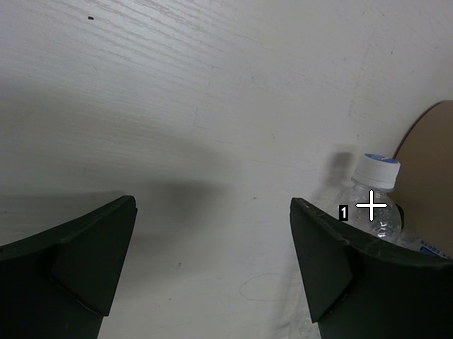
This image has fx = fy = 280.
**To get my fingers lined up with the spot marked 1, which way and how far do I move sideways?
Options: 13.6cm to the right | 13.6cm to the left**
13.6cm to the right

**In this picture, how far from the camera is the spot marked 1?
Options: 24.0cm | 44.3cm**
24.0cm

